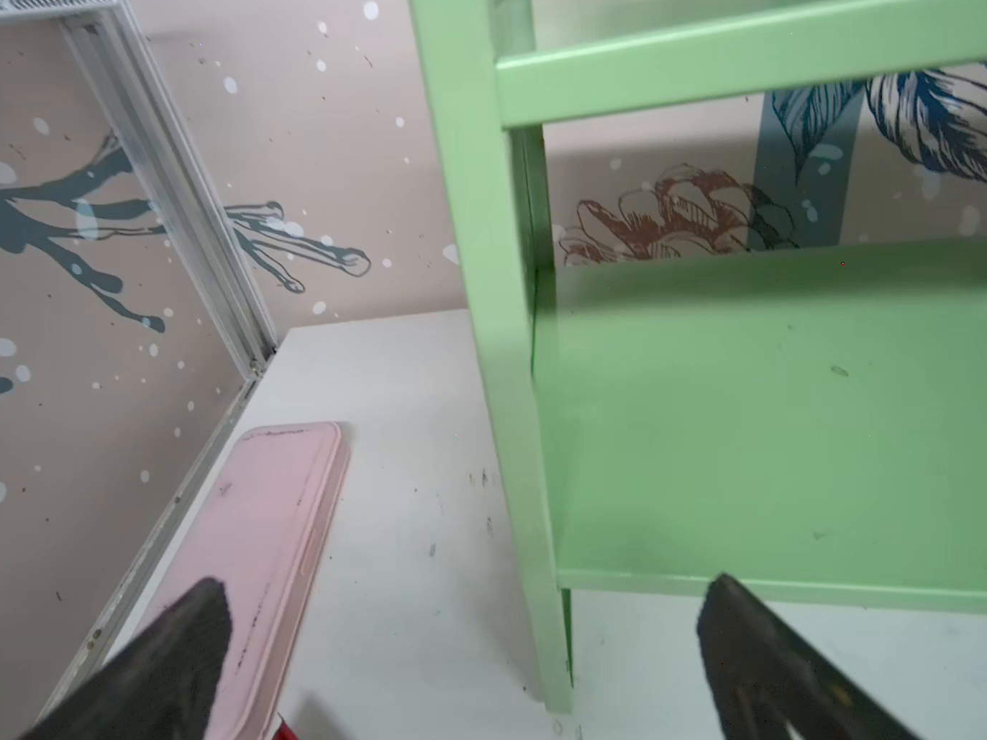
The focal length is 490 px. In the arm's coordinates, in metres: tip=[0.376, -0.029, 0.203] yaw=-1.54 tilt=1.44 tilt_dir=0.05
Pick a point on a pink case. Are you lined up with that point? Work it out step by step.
Pink case: at (256, 536)
Going straight down, the gripper lands at: (502, 729)
Offset right in the picture ~ -0.162 m
Offset up in the picture ~ 0.137 m
Picture right, in the arm's axes = (cos(yaw), sin(yaw)) = (cos(-1.54), sin(-1.54)) = (0.031, -1.000)
Picture up, in the arm's axes = (-sin(yaw), cos(yaw)) = (1.000, 0.031)
Move = offset right * picture right + offset up * picture up = -0.162 * (0.031, -1.000) + 0.137 * (1.000, 0.031) = (0.132, 0.166) m
Target = tip + move = (0.376, -0.029) + (0.132, 0.166) = (0.508, 0.137) m
Length of the move = sqrt(0.132**2 + 0.166**2) = 0.212 m
Lined up (within 0.02 m)? 0.212 >= 0.02, so no
